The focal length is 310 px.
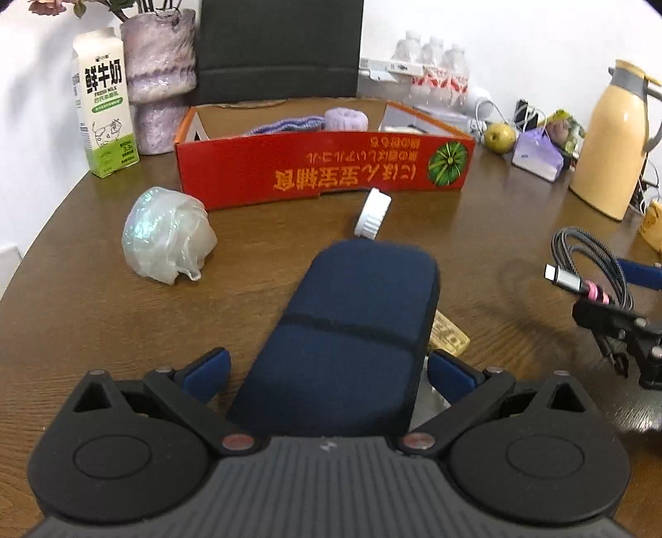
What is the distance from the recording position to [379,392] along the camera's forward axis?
0.366 ft

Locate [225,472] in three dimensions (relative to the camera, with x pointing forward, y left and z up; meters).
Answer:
(0.048, 0.020, -0.037)

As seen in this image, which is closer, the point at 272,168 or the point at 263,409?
the point at 263,409

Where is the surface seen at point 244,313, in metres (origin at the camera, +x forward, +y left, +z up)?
(0.184, 0.052, -0.023)

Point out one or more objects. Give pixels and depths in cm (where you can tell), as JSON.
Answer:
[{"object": "wooden table", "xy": [83, 331], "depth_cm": 15.7}, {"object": "crumpled clear wrapper", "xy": [166, 236]}, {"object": "red cardboard box", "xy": [323, 168], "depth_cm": 28.2}, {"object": "white ribbed cap", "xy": [372, 213], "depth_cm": 22.8}, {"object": "dark blue case", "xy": [352, 327], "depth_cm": 13.6}]

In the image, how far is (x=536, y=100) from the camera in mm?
659

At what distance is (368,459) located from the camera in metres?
0.054

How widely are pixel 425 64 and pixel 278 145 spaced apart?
49.8 centimetres

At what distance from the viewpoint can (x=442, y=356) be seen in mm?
124

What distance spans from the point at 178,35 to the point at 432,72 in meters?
0.488

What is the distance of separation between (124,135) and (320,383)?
0.458 metres

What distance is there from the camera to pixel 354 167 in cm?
29.2

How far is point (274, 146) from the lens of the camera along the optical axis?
0.251 meters

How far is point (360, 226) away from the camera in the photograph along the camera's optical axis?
23.4cm

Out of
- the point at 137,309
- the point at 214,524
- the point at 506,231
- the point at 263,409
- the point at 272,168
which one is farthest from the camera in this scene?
the point at 506,231

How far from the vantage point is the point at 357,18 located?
14.12 inches

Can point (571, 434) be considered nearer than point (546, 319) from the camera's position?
Yes

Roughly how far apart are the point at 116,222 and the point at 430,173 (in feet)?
1.131
